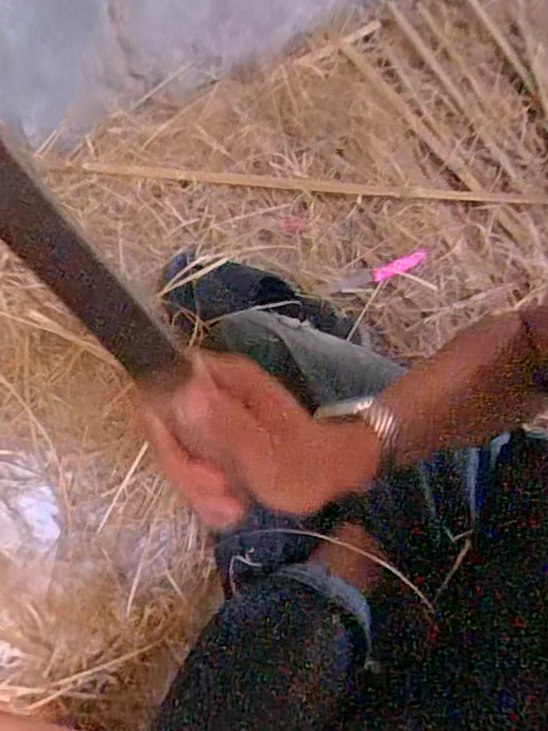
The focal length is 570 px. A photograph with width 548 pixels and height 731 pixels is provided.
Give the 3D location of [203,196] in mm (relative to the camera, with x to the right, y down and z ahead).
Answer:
(-106, -254, 862)

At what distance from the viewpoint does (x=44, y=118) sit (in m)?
0.836

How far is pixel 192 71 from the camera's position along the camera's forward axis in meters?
0.931

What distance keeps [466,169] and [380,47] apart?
0.318m

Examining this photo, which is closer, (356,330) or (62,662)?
(62,662)

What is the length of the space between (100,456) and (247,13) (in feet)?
2.974

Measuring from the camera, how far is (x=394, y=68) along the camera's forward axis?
101.4cm

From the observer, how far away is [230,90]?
36.91 inches

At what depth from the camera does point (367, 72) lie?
3.274ft

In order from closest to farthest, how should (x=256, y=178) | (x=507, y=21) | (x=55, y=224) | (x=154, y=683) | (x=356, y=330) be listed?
(x=55, y=224)
(x=154, y=683)
(x=356, y=330)
(x=256, y=178)
(x=507, y=21)

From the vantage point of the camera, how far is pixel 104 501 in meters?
0.694

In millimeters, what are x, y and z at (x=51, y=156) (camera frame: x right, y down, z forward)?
(-332, -312, 855)

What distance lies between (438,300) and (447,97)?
378 mm

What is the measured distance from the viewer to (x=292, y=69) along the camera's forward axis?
97.8cm

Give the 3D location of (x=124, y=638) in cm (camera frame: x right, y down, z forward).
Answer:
(-16.4, 29.8, 62.8)

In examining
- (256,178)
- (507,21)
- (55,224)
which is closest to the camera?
(55,224)

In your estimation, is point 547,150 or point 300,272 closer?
point 300,272

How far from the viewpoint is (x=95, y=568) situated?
2.170ft

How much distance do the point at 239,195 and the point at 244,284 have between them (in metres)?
0.174

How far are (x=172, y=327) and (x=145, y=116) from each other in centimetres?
38.8

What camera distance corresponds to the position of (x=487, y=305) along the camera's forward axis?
806mm

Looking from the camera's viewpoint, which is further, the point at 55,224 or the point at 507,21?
the point at 507,21

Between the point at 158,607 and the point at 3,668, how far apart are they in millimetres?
174
